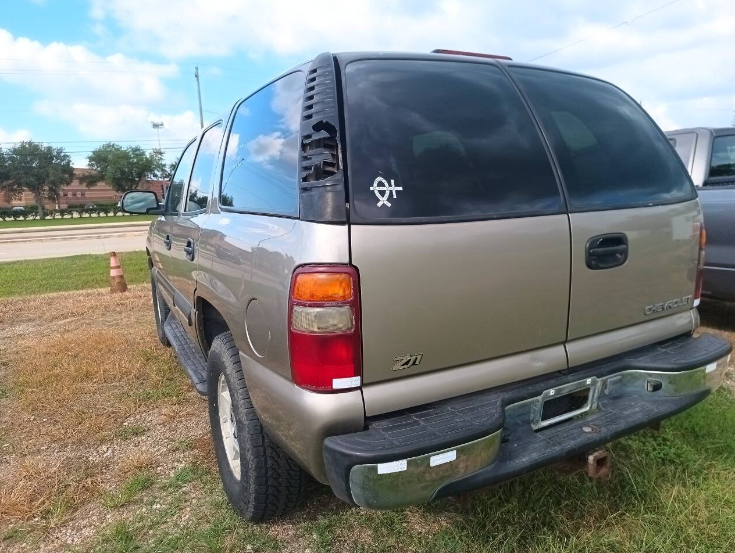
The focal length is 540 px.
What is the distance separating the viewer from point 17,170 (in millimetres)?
63887

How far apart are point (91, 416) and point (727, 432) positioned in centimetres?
402

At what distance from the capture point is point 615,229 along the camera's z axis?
2241 millimetres

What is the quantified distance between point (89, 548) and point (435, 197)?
2.18 m

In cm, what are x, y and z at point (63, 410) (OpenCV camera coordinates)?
(-220, 97, 392)

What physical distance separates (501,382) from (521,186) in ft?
2.51

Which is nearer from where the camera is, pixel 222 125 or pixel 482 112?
pixel 482 112

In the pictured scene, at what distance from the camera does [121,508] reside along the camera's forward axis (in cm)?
273

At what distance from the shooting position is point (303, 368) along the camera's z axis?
182cm

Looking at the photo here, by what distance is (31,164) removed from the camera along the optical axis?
64.9m

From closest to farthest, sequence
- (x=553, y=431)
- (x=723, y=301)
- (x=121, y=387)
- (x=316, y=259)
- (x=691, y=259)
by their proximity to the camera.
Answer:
(x=316, y=259) → (x=553, y=431) → (x=691, y=259) → (x=121, y=387) → (x=723, y=301)

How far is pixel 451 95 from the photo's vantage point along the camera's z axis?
2170 millimetres

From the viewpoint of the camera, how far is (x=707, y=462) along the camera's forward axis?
2.78 m

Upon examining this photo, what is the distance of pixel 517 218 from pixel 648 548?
1.48m

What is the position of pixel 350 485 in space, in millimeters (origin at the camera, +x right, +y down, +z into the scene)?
(-55, 667, 1734)

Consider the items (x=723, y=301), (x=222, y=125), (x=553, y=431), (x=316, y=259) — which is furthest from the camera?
(x=723, y=301)

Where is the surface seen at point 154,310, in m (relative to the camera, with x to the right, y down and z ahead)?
(-2.23, 0.36, 5.69)

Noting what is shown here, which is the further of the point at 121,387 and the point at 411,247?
the point at 121,387

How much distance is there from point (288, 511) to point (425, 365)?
111 centimetres

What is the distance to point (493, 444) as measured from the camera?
6.07 ft

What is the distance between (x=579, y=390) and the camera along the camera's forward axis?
221cm

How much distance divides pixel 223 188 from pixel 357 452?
1.74 metres

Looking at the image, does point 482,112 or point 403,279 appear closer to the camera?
point 403,279
